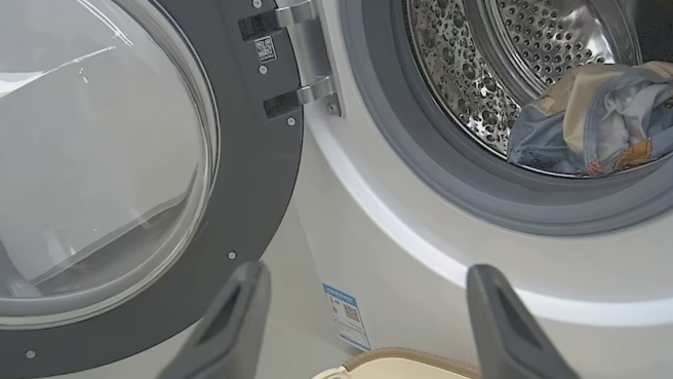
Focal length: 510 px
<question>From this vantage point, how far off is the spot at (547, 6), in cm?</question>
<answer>63.4</answer>
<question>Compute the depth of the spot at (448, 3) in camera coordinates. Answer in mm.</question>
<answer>647</answer>
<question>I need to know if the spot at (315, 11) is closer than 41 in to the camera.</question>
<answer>Yes</answer>
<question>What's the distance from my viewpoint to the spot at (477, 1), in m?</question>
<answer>0.680</answer>
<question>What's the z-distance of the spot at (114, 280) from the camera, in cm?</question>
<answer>41.5</answer>
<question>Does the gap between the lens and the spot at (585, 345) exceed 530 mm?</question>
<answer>No</answer>
